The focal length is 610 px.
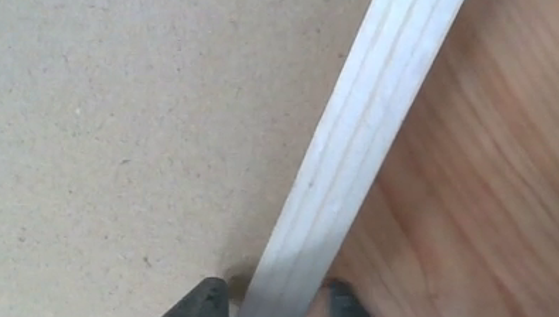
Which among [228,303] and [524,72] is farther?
[228,303]

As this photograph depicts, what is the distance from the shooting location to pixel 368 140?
13.0 cm

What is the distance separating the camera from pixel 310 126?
141 mm

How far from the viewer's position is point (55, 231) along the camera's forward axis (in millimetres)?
164

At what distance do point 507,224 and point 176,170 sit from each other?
0.08 meters

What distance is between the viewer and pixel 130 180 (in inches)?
6.10

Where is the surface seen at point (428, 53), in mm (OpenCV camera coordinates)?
(30, -21, 123)

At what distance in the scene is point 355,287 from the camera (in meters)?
0.15

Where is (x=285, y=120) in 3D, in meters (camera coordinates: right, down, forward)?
(0.001, -0.008, 0.143)

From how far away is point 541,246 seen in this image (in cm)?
13.7

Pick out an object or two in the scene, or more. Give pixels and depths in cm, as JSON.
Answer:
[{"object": "table", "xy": [522, 167], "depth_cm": 13.3}]

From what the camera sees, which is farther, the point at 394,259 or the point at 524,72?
the point at 394,259

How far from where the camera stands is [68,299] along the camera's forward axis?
170mm

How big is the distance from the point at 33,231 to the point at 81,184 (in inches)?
0.86

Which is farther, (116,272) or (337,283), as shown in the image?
(116,272)

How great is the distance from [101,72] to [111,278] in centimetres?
5.5

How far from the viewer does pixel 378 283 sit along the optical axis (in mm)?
151

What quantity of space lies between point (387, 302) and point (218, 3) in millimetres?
82
